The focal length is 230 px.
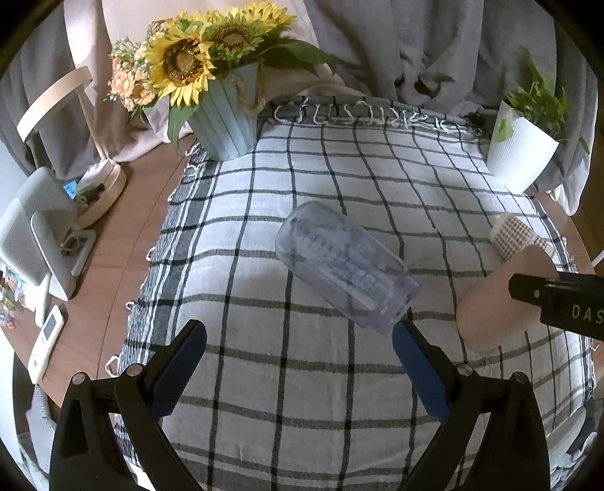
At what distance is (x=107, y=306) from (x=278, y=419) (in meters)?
0.265

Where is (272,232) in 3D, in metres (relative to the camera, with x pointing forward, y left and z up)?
(0.269, 0.032, 0.028)

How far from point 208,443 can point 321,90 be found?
596mm

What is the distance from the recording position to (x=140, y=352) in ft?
0.644

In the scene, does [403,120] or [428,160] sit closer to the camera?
[428,160]

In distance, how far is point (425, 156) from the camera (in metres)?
0.347

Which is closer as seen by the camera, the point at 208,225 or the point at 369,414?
the point at 369,414

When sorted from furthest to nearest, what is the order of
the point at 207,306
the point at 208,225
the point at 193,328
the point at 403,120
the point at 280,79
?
the point at 403,120 > the point at 280,79 > the point at 208,225 > the point at 207,306 > the point at 193,328

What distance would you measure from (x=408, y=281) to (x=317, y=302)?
0.091 metres

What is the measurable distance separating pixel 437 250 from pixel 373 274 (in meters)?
0.137

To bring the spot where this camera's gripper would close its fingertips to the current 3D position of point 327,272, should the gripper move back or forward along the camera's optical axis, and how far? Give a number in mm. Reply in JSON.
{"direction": "forward", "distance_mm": 48}

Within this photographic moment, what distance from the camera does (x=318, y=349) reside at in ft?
0.644

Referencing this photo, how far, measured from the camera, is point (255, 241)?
26.3 cm

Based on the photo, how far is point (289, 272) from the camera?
0.789 feet

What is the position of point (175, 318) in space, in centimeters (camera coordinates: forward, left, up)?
(21.7, 13.3, -6.7)

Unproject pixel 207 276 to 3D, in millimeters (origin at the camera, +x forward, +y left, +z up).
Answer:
(242, 102, -22)

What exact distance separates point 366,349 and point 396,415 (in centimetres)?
7.0

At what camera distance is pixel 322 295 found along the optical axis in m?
0.200

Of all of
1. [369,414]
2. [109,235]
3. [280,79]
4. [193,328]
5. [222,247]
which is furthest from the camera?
[280,79]

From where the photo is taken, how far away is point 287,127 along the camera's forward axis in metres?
0.413

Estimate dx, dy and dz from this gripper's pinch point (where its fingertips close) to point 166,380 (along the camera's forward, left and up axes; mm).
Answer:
(-66, 47, -9)

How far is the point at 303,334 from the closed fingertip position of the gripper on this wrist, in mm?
83

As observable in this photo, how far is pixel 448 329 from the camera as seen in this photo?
193 millimetres

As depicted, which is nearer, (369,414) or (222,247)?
(369,414)

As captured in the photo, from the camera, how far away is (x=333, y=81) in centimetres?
39.5

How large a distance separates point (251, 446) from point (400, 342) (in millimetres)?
163

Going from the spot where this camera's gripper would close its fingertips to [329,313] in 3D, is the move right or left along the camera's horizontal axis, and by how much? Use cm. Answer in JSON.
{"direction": "right", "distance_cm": 2.8}
